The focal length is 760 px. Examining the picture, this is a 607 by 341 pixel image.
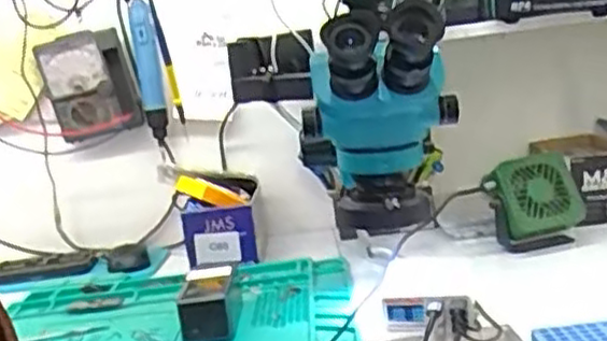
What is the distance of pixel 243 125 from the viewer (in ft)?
3.733

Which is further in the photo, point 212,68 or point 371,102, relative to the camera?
point 212,68

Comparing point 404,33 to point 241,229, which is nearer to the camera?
point 404,33

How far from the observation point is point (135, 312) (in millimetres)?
886

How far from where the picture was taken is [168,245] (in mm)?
1105

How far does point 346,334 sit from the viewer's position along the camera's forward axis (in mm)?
736

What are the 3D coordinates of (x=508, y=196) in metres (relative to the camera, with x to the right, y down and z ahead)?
(0.247, 0.031, 0.926)

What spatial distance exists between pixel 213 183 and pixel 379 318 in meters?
0.340

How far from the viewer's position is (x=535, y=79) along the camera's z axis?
1.031 metres

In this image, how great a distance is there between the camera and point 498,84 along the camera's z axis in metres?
1.039

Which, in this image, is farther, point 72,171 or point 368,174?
point 72,171

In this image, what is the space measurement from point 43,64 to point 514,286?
679mm

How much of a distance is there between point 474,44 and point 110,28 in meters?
0.476

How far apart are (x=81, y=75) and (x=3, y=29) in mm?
118

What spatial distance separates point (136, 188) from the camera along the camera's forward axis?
3.569ft

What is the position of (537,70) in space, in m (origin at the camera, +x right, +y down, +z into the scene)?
(0.307, -0.131, 1.014)

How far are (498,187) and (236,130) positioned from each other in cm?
39.3

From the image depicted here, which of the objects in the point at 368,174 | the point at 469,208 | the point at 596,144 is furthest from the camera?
the point at 596,144

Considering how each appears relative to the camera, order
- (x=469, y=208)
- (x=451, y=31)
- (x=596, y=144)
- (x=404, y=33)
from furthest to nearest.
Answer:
(x=596, y=144), (x=469, y=208), (x=451, y=31), (x=404, y=33)

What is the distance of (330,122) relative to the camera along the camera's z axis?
0.704 meters

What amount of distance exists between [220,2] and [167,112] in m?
0.167

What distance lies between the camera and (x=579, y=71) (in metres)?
1.021

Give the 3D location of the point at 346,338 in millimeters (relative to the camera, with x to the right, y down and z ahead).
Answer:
(41, 161, 730)
